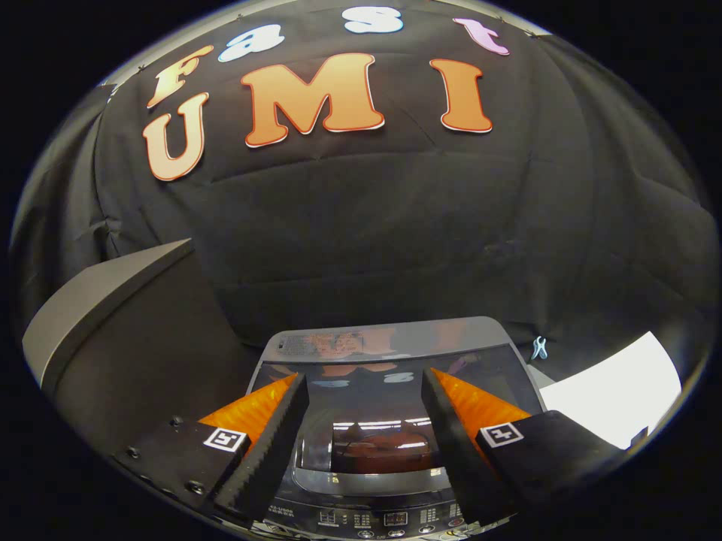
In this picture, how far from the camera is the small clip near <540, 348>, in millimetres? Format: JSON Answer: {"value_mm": 954}
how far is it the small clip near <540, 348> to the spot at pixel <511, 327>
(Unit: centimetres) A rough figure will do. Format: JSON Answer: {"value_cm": 36}
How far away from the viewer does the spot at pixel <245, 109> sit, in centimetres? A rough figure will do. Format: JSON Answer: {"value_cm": 47}
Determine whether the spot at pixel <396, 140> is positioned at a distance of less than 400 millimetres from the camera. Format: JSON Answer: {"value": false}
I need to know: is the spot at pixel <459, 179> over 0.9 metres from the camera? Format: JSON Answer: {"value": false}
